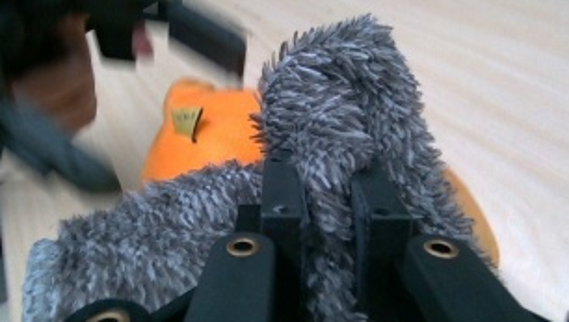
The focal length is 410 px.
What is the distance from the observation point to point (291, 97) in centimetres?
9.6

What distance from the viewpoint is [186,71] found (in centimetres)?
38.6

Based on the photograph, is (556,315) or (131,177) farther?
(131,177)

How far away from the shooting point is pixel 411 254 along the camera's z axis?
0.068 meters

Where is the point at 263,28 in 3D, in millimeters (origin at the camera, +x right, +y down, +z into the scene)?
(-23, -139, 421)

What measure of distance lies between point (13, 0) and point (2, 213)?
19.0 centimetres

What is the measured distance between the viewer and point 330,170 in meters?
0.088

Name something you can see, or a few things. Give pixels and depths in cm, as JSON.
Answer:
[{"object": "grey fuzzy cloth", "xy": [348, 105], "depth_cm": 9.6}]

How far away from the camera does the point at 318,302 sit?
0.081 metres

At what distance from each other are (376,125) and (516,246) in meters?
0.148

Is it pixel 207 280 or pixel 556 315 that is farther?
pixel 556 315

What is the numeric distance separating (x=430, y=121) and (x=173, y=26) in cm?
18.2

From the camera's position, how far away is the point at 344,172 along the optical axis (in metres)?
0.088

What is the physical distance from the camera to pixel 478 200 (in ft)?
0.737

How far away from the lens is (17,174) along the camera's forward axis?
318 millimetres

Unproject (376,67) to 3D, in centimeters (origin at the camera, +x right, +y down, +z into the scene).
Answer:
(2.2, -2.2, 9.7)

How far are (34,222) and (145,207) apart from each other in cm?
22.8

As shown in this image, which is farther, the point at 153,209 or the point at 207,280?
the point at 153,209
